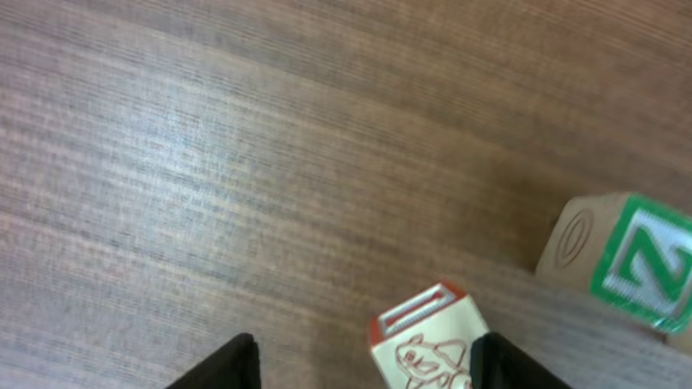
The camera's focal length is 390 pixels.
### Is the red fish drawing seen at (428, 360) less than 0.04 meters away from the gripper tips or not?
yep

